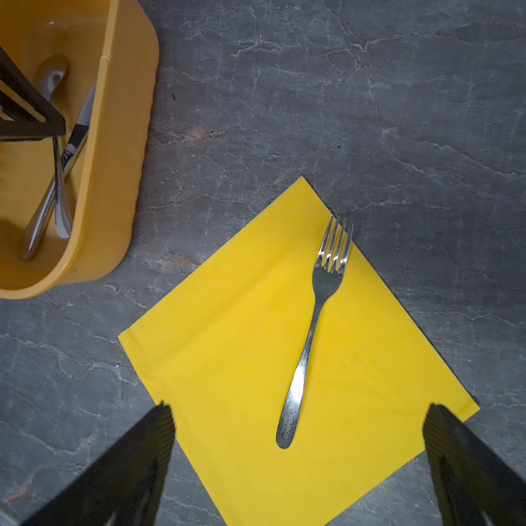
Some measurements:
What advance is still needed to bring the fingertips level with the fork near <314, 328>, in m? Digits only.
0.113
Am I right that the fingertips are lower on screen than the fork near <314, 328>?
yes
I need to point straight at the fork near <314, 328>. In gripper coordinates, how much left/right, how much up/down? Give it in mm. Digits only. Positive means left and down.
(-15, 60)
